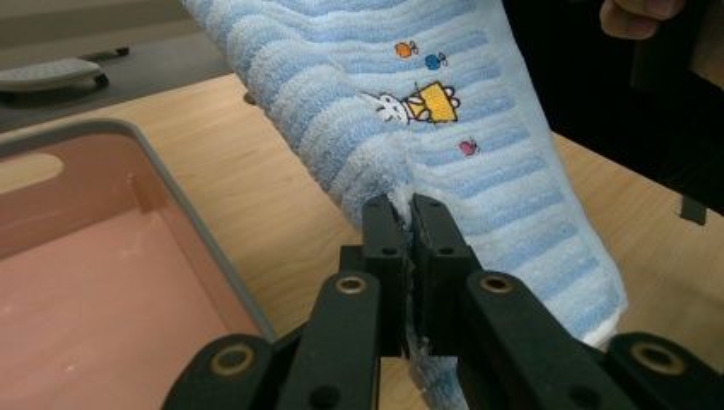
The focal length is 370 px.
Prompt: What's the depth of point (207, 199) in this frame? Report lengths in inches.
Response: about 13.6 inches

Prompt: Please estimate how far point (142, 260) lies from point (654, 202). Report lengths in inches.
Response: about 18.8 inches

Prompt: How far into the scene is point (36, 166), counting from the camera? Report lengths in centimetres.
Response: about 36.5 centimetres

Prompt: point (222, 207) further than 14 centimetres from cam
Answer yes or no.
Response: yes

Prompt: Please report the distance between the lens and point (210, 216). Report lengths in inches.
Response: about 13.0 inches

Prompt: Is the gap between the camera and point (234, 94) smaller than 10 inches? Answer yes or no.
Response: no

